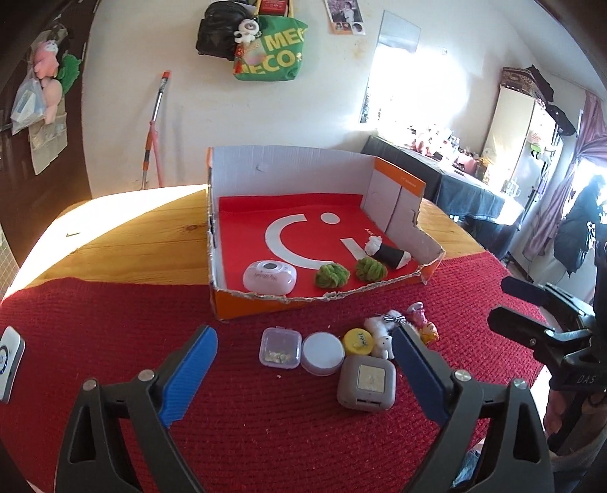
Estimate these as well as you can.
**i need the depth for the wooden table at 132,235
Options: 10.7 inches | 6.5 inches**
10.7 inches

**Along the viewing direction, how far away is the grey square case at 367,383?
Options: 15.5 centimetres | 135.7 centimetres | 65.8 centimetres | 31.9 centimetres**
15.5 centimetres

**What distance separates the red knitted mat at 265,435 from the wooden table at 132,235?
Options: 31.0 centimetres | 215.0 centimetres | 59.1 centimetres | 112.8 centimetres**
31.0 centimetres

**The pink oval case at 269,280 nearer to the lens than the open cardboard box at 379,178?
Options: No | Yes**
Yes

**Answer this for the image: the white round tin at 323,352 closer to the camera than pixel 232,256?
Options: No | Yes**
Yes

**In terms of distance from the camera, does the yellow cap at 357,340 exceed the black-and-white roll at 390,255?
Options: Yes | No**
No

